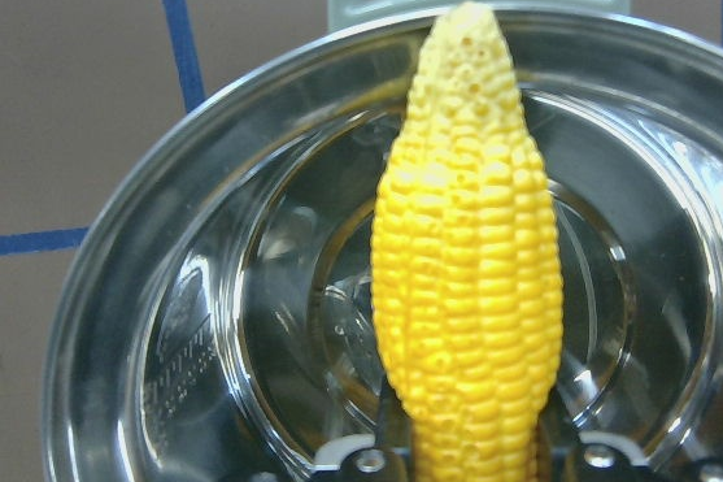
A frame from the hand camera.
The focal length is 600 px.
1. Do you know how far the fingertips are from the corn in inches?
It's 2.0 inches.
